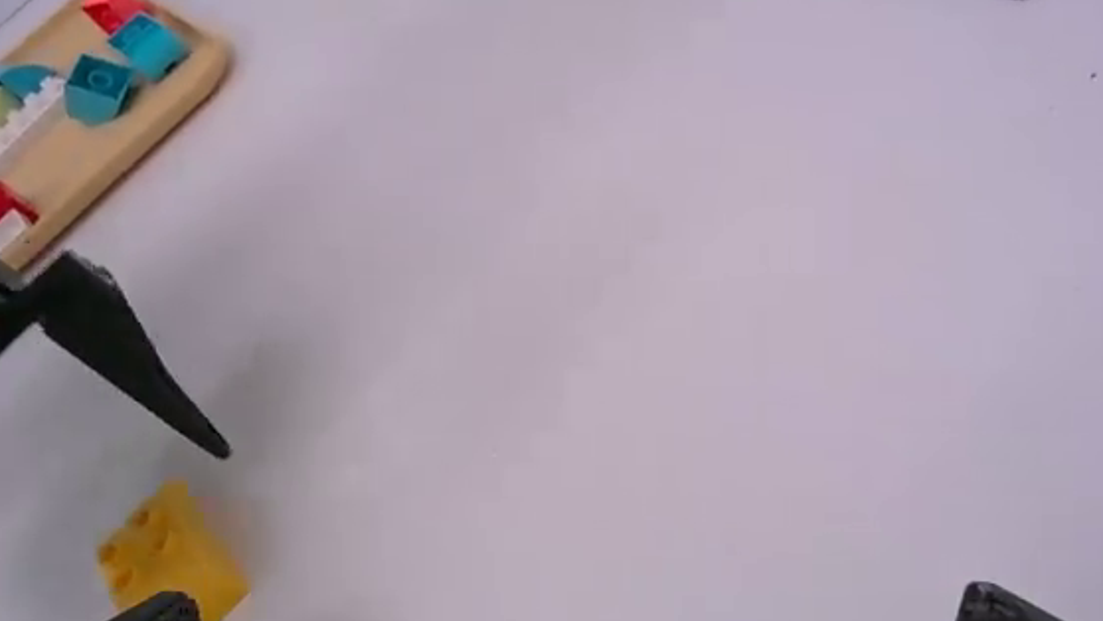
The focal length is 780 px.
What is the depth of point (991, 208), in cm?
23.7
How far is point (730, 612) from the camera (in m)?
0.206
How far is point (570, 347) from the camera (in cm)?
27.0
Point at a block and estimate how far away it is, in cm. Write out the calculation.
Location: (147, 42)
Edge pixels: (131, 63), (167, 29)
Span in pixels = sqrt((167 - 131)^2 + (63 - 29)^2) = 50 px
True span ≈ 3.1 cm
Depth = focal length * true span / span in pixels = 780 * 3.1 / 50 = 48.4 cm
